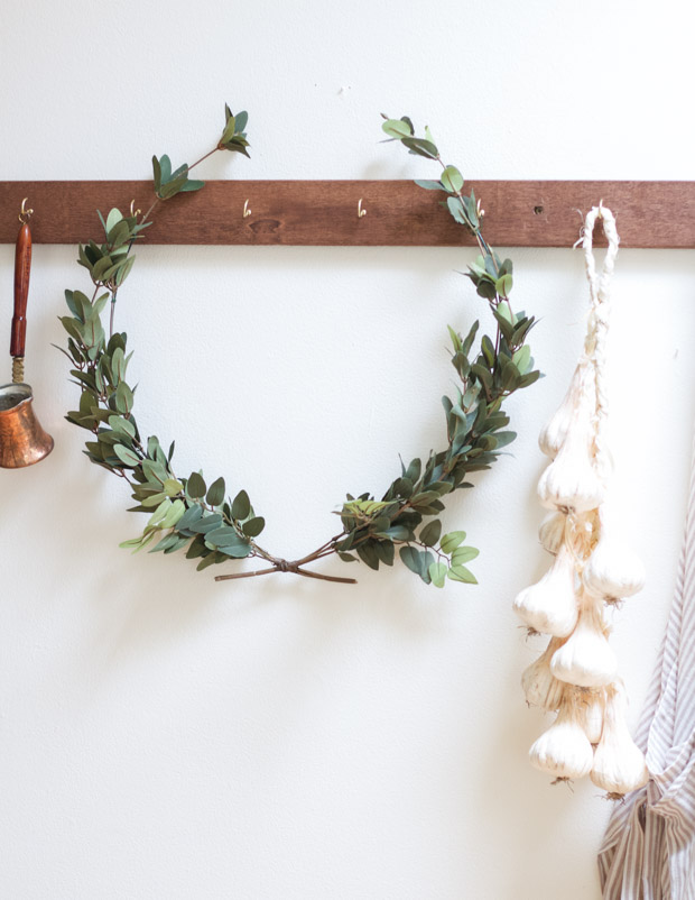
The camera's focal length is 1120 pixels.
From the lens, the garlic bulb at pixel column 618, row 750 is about 101 cm away.
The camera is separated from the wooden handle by 112 cm.
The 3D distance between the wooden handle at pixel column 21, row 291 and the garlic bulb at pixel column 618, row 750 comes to 72 cm.
